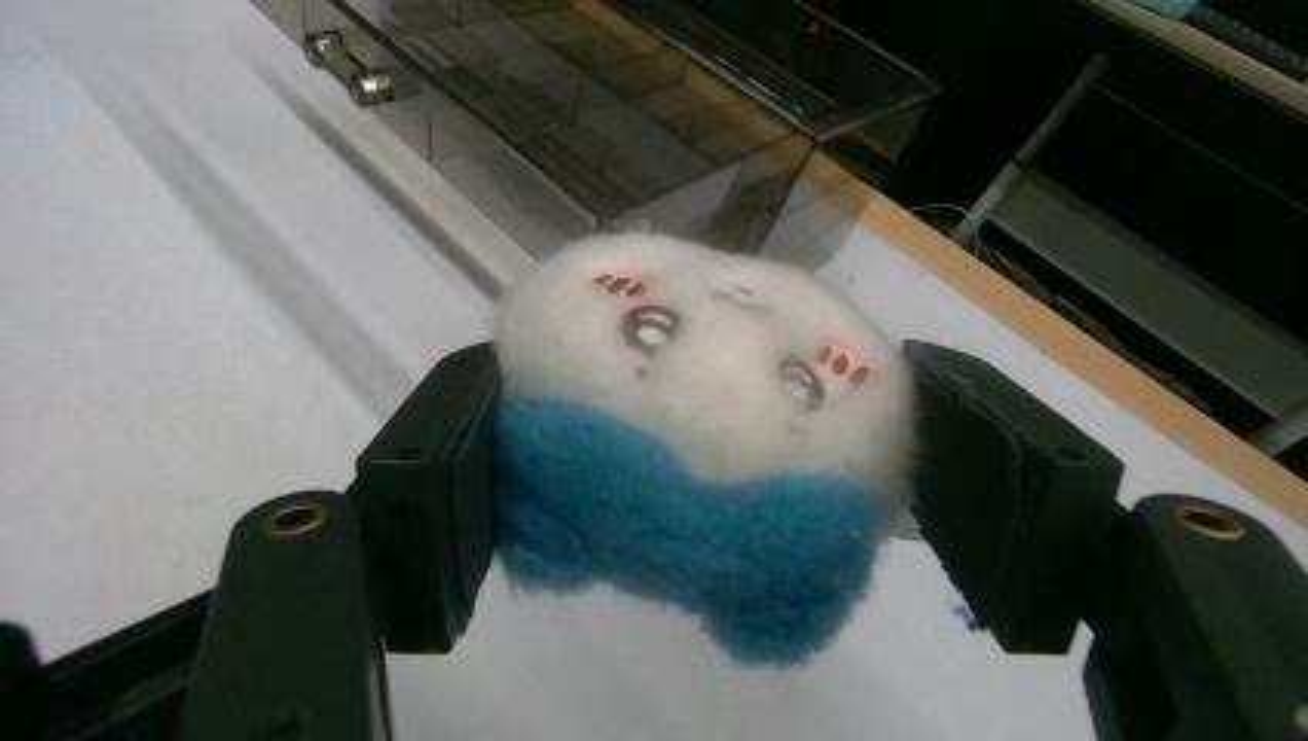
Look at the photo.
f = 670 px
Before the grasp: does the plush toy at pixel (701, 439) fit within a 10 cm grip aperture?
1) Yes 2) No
1

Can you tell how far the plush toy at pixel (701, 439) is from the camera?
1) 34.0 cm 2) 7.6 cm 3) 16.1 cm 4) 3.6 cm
2

